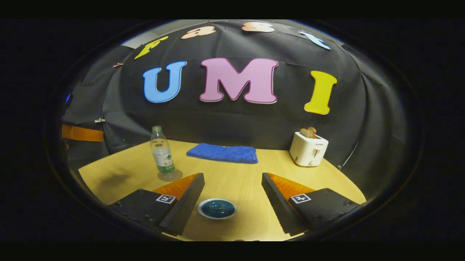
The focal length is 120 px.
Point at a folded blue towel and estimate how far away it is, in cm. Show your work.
Pixel: (223, 152)
Edges: (188, 150), (256, 156)
Span in the image = sqrt((256 - 188)^2 + (156 - 150)^2) = 68 px
Real span ≈ 35.4 cm
Depth = focal length * real span / span in the image = 120 * 35.4 / 68 = 62.5 cm
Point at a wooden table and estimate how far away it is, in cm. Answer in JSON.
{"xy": [232, 181], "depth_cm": 37.9}
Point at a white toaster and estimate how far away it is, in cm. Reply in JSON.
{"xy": [308, 148], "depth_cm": 42.4}
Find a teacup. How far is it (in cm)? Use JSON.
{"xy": [217, 208], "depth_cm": 22.0}
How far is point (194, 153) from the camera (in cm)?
56.0
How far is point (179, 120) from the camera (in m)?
0.653
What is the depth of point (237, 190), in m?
0.328
